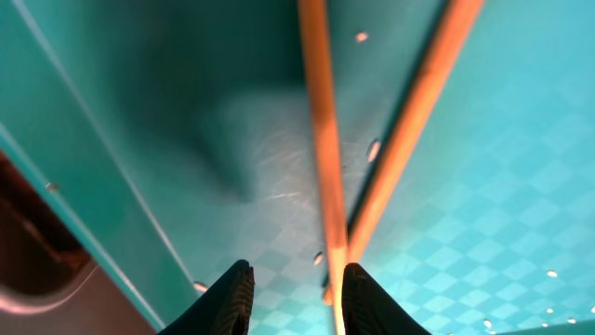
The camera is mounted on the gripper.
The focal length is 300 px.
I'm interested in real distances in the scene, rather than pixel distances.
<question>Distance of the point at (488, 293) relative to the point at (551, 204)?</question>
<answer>Close to 56 mm.</answer>
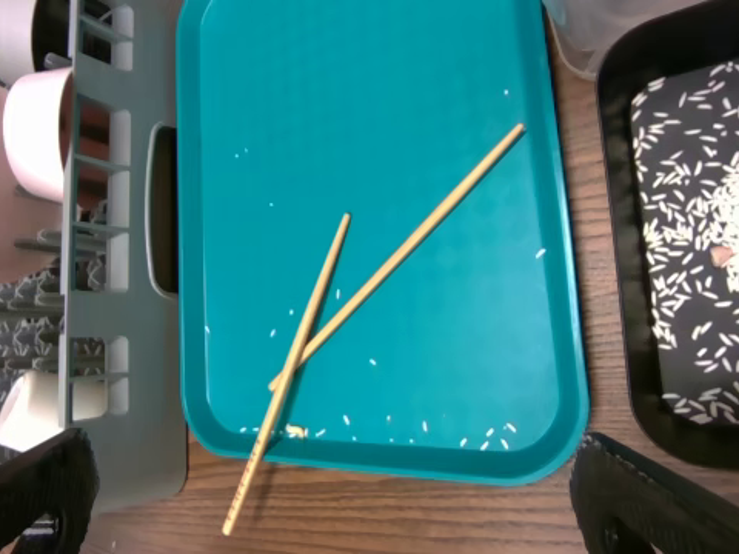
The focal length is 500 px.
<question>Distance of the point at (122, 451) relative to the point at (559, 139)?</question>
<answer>Close to 363 mm.</answer>
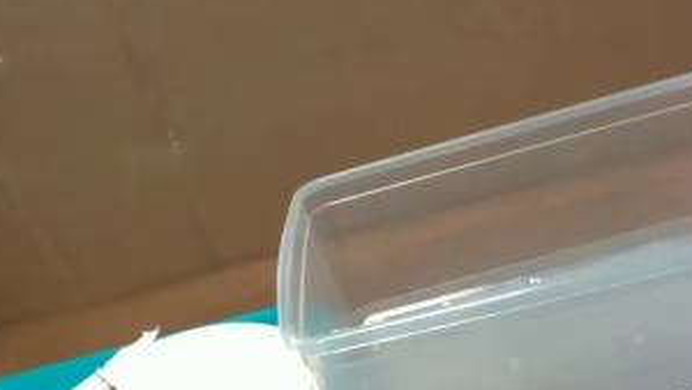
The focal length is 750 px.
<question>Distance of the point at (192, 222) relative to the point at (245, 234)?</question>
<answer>Close to 46 mm.</answer>
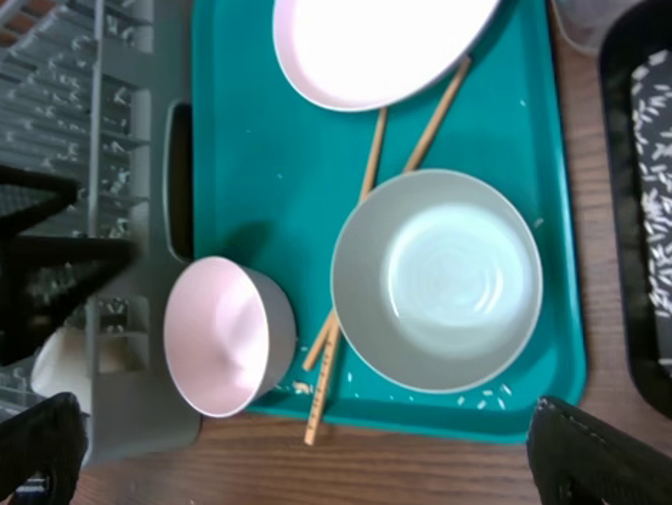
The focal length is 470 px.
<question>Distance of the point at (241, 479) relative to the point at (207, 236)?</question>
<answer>Close to 211 mm.</answer>
